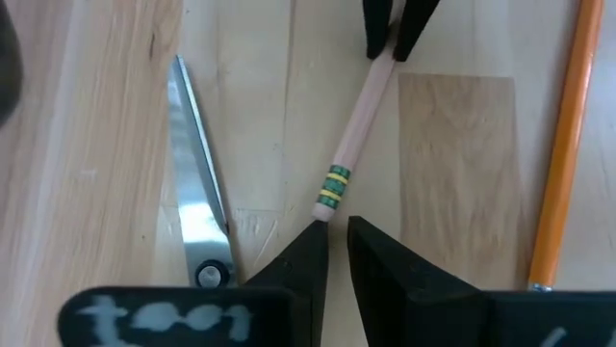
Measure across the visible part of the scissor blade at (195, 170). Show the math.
True span: about 1.5 cm
Edges: (175, 174), (213, 168)
Apparent span = sqrt((213 - 175)^2 + (174 - 168)^2) = 38 px
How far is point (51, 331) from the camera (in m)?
0.104
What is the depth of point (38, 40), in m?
0.123
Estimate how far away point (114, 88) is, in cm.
12.0
